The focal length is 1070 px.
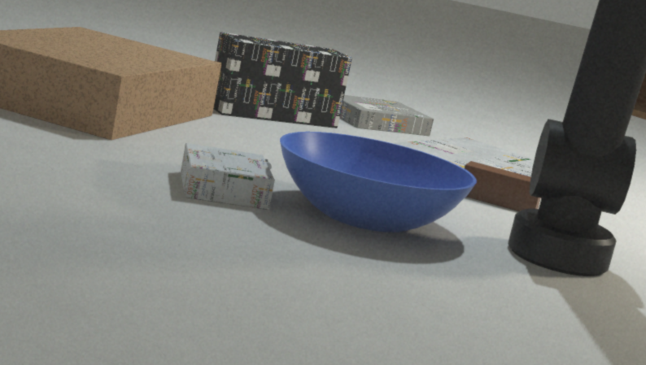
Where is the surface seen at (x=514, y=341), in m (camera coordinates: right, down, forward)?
(0.135, 0.113, 0.756)

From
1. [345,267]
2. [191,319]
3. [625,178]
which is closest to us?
[191,319]

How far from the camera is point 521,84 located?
7.768 ft

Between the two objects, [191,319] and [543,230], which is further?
[543,230]

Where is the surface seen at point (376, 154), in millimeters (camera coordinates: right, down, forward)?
(54, -29, 1075)

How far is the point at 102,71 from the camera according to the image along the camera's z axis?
3.555 feet

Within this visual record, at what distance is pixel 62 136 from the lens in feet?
3.49

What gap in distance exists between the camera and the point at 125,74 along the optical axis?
1.09 m

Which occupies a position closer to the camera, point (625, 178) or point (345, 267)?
point (345, 267)

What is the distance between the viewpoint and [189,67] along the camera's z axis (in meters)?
1.22

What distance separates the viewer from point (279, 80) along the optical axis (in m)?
1.36

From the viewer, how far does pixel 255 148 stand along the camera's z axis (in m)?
1.19

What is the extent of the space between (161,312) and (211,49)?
1.27m

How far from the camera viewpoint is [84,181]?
0.93 metres

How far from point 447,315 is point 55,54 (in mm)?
558

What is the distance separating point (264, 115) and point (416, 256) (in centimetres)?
49.8

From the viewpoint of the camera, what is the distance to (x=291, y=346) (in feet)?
2.19

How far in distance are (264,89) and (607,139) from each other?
0.53 metres

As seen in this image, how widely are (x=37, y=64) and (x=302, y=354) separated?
0.58 meters

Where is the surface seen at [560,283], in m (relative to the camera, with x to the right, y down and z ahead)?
(0.204, 0.087, 0.921)

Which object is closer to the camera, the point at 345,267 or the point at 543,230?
the point at 345,267

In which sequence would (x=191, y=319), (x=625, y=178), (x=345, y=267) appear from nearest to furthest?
(x=191, y=319) < (x=345, y=267) < (x=625, y=178)

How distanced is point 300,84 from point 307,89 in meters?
0.01
